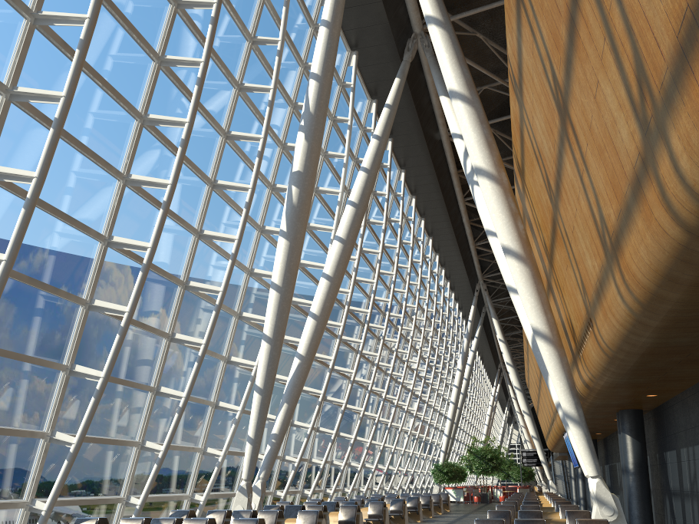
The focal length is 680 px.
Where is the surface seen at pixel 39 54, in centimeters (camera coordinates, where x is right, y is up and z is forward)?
(-431, 287, 979)

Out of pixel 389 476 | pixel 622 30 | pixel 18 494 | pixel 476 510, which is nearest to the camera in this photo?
pixel 622 30

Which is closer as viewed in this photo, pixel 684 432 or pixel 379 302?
pixel 684 432

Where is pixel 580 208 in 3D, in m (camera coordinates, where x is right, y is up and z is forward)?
(2.79, 0.64, 8.32)

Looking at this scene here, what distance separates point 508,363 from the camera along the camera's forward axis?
44345 millimetres

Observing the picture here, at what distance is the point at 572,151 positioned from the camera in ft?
25.7

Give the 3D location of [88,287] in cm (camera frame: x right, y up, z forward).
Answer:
(-434, -42, 1124)

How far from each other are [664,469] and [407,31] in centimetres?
1418

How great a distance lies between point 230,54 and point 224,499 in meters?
10.8

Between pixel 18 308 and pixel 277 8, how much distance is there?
384 inches

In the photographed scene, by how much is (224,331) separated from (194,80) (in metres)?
5.70

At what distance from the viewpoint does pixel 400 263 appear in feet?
103

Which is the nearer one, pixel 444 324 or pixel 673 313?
pixel 673 313

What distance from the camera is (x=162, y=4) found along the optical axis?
12.3 meters

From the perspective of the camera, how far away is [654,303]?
22.5 ft

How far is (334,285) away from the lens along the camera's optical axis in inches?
688

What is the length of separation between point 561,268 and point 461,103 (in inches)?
172

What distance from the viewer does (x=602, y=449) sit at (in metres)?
27.1

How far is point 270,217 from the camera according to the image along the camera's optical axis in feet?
57.6

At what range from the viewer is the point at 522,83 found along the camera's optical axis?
31.9 feet

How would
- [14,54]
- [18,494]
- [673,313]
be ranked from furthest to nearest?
[18,494]
[14,54]
[673,313]

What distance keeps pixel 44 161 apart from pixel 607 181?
6.67m

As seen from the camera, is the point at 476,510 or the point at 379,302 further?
the point at 476,510
